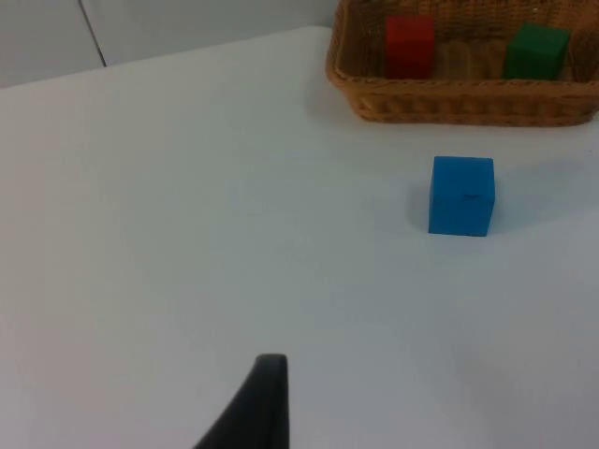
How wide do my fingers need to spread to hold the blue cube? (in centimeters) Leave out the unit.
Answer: 5
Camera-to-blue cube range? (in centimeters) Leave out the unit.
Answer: 47
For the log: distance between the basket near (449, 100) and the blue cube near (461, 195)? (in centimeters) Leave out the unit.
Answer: 13
